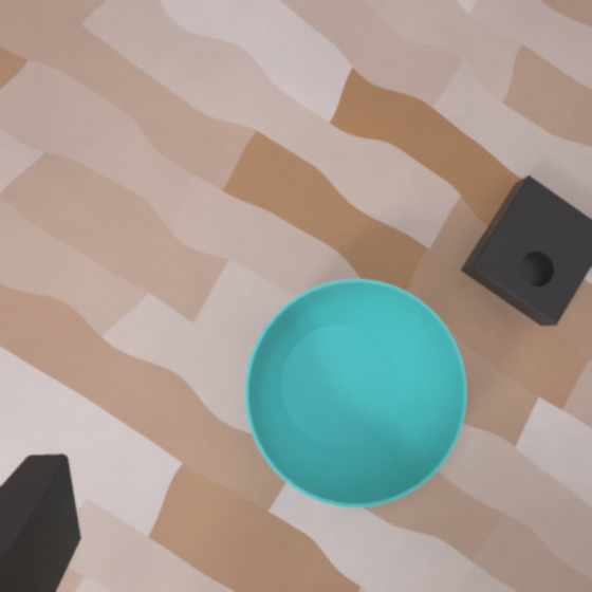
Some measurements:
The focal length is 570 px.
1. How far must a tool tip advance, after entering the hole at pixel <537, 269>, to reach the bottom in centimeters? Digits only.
1
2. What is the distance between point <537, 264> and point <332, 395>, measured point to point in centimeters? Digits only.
15
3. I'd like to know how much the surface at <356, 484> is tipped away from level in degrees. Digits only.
69
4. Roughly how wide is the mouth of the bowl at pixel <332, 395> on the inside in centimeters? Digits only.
11
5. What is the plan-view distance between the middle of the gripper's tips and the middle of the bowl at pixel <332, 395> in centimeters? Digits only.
4
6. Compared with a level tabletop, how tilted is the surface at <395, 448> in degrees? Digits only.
52
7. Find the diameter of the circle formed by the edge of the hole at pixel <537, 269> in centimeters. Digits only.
2
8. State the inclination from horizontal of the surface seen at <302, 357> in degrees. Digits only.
0
